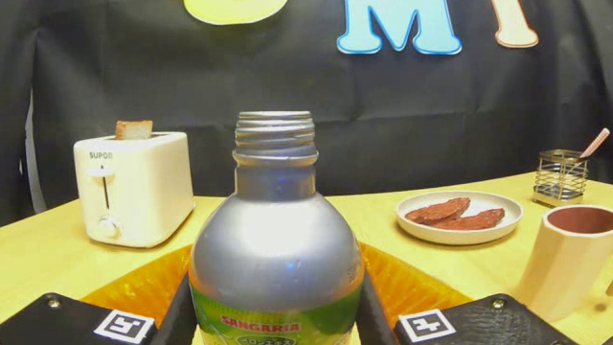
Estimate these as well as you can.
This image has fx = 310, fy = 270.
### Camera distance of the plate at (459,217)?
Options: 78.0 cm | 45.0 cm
45.0 cm

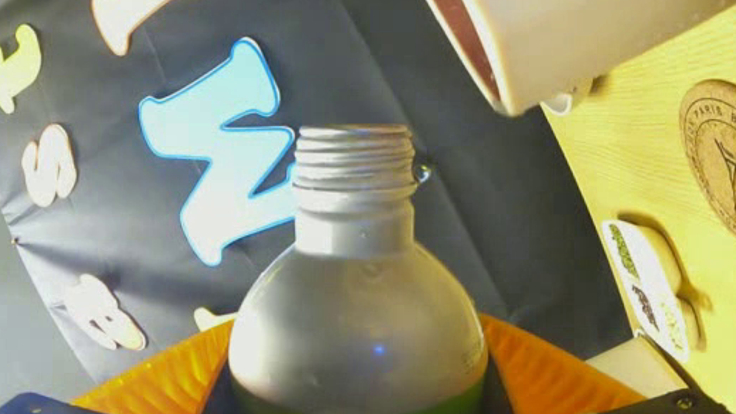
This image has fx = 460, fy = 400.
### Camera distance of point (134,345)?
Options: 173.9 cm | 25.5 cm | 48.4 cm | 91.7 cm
91.7 cm

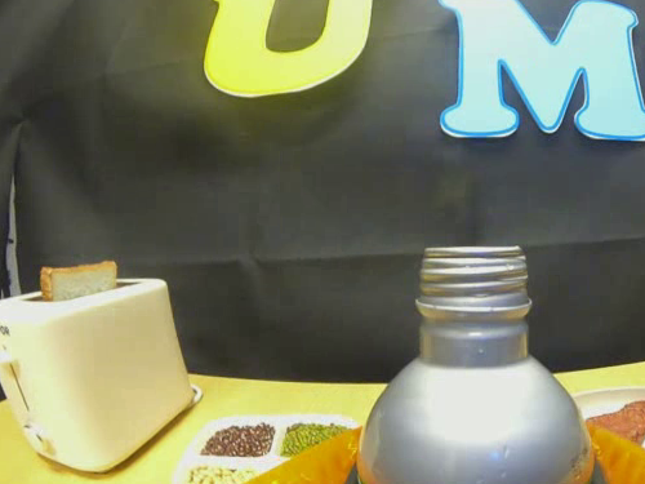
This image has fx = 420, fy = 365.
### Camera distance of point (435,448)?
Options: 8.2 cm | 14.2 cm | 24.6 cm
8.2 cm

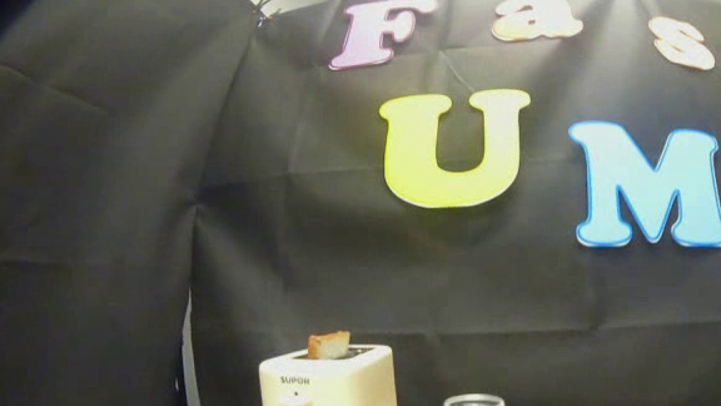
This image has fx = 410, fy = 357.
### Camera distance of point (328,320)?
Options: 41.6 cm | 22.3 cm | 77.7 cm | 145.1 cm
77.7 cm

